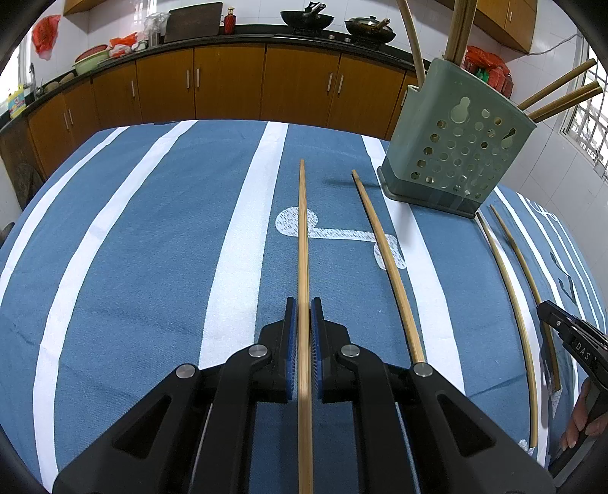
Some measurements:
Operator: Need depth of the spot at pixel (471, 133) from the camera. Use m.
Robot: 0.149m
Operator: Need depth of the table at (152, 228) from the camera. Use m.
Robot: 0.152m
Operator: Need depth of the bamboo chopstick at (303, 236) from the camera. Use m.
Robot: 0.162m
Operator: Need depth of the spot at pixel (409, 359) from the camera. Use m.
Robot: 0.119m
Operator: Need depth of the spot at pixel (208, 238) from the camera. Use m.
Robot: 0.155m
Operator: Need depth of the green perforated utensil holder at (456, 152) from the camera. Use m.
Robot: 0.169m
